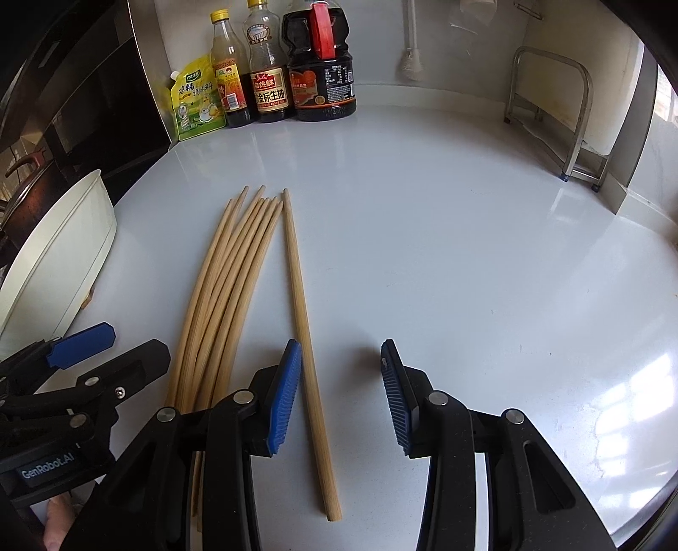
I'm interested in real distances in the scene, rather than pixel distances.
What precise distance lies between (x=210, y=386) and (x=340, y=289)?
94 mm

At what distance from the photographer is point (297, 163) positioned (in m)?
0.257

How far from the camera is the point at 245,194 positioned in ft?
0.727

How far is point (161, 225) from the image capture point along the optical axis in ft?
0.737

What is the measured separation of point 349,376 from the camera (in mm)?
125

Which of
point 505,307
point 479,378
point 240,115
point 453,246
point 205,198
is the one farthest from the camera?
point 240,115

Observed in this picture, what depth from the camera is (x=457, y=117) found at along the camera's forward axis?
1.112ft

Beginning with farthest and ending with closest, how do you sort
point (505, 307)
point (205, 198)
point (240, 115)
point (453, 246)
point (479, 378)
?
point (240, 115) → point (205, 198) → point (453, 246) → point (505, 307) → point (479, 378)

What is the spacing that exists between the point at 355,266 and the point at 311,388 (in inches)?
3.19

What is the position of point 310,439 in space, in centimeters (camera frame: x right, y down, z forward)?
(-1.4, 7.1, 10.8)

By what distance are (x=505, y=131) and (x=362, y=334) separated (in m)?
0.430

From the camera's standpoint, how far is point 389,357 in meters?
0.105

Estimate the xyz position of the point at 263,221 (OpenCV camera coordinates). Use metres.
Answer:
(-0.060, -0.053, 0.193)

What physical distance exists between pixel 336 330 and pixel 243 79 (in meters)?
0.449

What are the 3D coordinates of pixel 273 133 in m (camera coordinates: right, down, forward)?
(-0.100, -0.233, 0.331)

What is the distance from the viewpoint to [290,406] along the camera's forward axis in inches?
3.74

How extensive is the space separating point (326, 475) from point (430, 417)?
6.1cm

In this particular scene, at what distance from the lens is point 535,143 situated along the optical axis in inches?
11.31

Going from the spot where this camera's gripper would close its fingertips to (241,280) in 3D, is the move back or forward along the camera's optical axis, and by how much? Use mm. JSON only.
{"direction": "forward", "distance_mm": 30}

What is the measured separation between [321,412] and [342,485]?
0.125 ft

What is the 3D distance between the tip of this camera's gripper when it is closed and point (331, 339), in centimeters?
1.4

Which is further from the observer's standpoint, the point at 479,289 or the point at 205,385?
the point at 479,289

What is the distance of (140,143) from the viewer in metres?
0.384

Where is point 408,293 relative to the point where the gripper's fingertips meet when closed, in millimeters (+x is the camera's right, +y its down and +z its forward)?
(39, -34, 21)

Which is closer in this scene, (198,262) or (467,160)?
(198,262)

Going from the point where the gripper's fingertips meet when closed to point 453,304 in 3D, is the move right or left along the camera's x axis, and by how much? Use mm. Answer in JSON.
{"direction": "right", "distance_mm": 65}

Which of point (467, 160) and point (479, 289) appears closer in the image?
point (479, 289)
